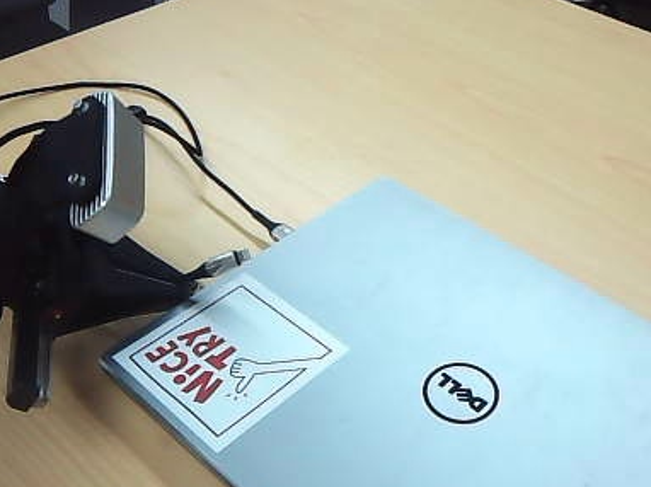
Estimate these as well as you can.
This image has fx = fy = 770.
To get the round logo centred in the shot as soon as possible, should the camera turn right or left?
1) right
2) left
1)
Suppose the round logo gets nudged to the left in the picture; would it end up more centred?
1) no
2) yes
2)
